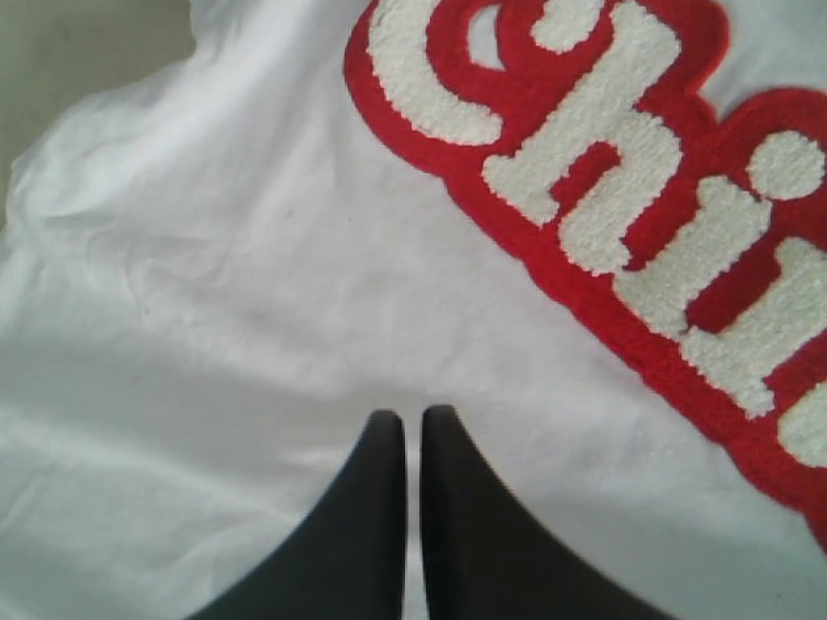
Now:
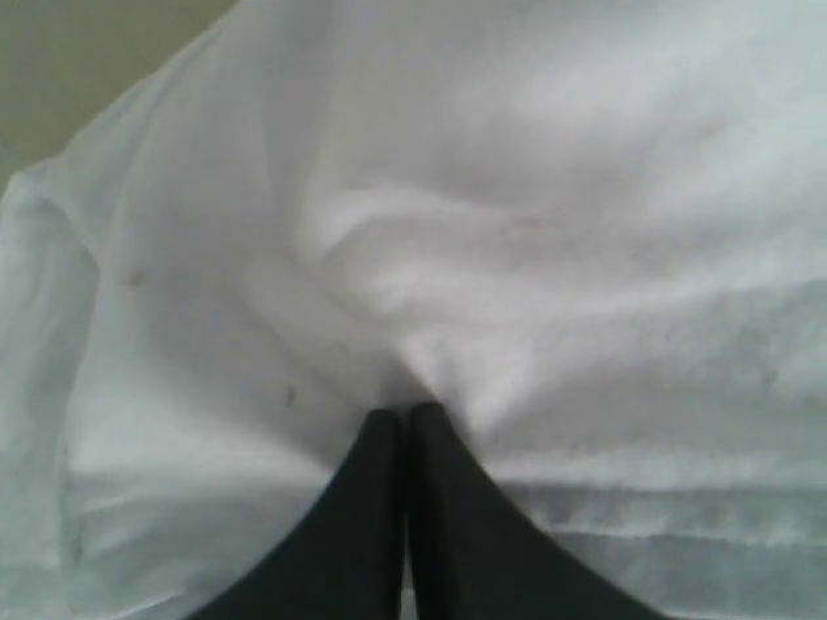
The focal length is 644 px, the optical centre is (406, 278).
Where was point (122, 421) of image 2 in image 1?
[241, 156]
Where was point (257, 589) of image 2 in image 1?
on the gripper
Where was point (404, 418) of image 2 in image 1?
on the gripper
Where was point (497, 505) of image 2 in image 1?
on the gripper
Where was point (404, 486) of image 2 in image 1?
on the gripper
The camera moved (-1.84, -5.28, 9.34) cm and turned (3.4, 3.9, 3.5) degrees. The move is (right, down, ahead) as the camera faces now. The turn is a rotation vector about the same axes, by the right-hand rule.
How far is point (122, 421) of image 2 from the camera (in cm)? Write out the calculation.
In image 1: (241, 156)
Lens distortion: small
Corrected for the turn = (241, 156) rotated by (-3.4, -3.9, -3.5) degrees = (189, 205)
Shift in y = 205 - 421 = -216 px
Pixels from centre = 205 - 278 = -73 px
Depth = (focal length × move down - pixels from centre × move ahead) / shift = (644 × (-5.28) - (-73) × 9.34) / (-216) = (-3400.32 - (-681.82)) / (-216) = -2718.5 / (-216) = 12.6 cm
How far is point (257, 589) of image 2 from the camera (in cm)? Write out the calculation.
In image 1: it moves with the camera, so can't triangulate
Estimated depth ≈ 6.5 cm
